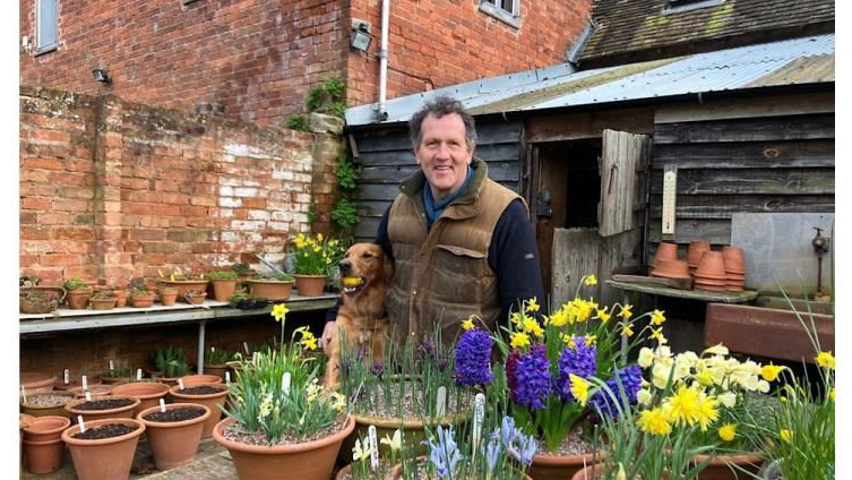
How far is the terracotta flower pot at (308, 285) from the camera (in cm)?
615.2
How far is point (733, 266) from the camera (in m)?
4.523
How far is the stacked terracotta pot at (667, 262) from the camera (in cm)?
478.7
